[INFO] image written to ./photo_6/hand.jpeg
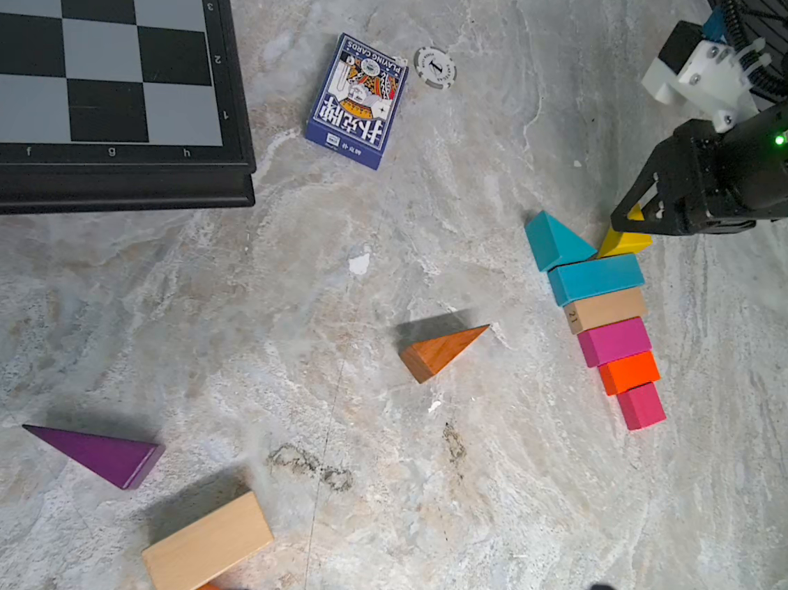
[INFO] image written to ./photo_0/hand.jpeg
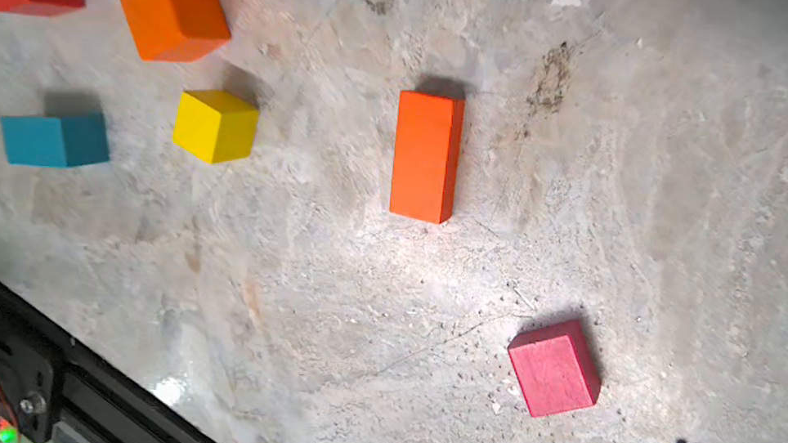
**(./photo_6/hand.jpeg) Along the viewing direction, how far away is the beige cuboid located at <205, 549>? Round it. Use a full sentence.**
The range from the camera to the beige cuboid located at <205, 549> is 24 centimeters.

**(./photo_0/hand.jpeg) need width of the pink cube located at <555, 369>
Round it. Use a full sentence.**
The span of the pink cube located at <555, 369> from edge to edge is 3 centimeters.

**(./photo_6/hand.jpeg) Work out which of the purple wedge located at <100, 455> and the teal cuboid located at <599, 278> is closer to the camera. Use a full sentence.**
Comparing how far the purple wedge located at <100, 455> and the teal cuboid located at <599, 278> are from the camera, the nearer is the purple wedge.

